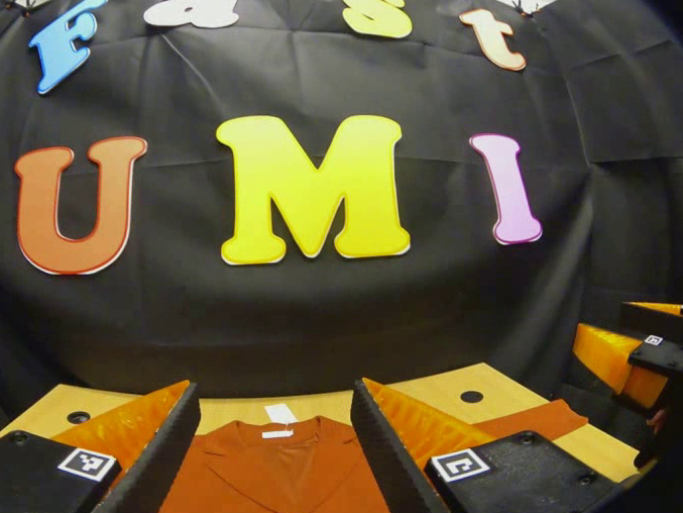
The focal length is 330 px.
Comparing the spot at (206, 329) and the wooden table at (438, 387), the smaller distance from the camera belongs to the spot at (206, 329).
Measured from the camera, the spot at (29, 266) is 40 cm away.
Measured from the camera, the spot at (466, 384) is 66 cm away.
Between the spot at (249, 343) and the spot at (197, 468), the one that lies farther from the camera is the spot at (249, 343).
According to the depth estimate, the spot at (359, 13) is 57 cm from the camera.
